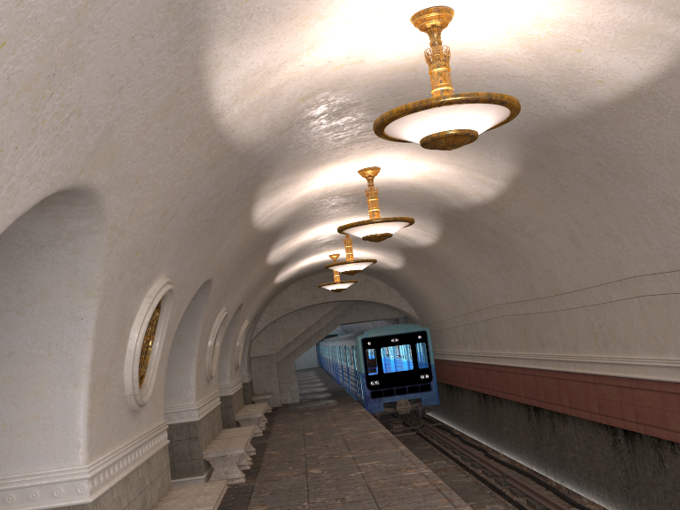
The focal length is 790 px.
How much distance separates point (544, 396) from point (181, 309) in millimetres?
6967

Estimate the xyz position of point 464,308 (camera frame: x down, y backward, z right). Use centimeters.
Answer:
(121, -1772, 282)

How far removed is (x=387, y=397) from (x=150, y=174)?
59.1 ft

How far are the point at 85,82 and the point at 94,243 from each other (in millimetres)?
1770

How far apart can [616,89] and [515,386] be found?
31.6 feet

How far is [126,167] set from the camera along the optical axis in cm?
467

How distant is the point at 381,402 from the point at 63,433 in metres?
17.3

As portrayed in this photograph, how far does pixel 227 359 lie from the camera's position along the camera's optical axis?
17.5 meters

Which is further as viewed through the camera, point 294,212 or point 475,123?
point 294,212

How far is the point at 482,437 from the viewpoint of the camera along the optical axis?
18.7m

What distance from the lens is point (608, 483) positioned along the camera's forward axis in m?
11.0

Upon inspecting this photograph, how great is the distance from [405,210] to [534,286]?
2.50 meters

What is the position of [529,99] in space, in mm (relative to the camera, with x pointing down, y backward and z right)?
(-1401, -6997, 1704)

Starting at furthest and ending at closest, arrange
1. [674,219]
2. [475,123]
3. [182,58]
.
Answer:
1. [674,219]
2. [475,123]
3. [182,58]

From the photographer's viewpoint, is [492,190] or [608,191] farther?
[492,190]

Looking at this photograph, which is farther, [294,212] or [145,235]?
[294,212]

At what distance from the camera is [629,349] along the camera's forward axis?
9.51 meters

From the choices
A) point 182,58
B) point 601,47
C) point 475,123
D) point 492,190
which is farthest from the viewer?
point 492,190

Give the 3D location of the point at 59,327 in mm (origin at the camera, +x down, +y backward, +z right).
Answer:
(495, -5480, -1921)

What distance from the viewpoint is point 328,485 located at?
10.4 metres

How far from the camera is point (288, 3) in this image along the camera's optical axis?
14.6ft

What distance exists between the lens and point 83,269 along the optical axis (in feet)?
17.2

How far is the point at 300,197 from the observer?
10583 millimetres
